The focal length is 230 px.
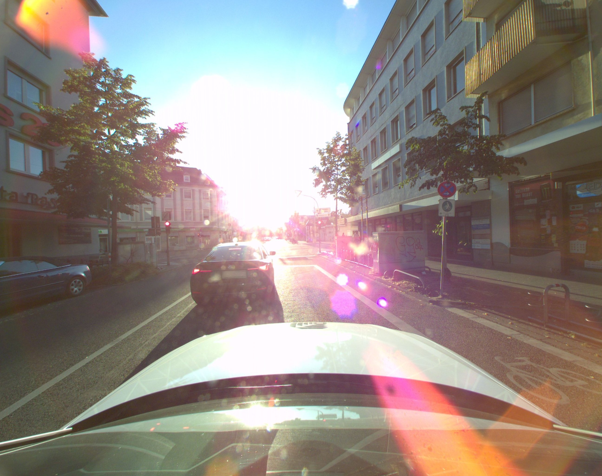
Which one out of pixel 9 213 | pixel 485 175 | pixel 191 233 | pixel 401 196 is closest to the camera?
pixel 485 175

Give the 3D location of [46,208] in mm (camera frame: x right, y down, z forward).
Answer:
(-12323, -1307, 10711)

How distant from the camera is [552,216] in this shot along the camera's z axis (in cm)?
729

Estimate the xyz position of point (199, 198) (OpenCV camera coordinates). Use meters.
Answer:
(-18.84, -6.68, 40.01)

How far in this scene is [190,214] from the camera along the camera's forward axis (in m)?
39.5

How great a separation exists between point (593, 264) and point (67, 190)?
19.1 m

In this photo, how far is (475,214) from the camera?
33.0 feet

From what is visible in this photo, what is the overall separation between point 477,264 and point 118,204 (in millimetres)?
17033

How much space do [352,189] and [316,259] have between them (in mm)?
5486

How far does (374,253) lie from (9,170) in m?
15.5

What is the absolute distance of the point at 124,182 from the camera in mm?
9810

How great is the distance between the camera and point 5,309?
17.2 feet

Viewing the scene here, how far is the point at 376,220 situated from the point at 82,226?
19603mm

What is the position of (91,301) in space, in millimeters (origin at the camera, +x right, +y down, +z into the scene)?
(-6005, 1797, 6340)

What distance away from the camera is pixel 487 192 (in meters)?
9.27

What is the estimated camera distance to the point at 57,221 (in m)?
9.60

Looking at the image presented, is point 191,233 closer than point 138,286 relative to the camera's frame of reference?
No

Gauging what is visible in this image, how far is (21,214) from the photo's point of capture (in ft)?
30.0

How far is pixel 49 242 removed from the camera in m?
11.0

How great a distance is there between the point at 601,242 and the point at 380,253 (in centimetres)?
588

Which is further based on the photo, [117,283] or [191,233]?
[191,233]

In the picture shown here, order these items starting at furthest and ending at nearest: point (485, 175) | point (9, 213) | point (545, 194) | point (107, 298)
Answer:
point (9, 213)
point (545, 194)
point (107, 298)
point (485, 175)

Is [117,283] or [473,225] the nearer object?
[117,283]
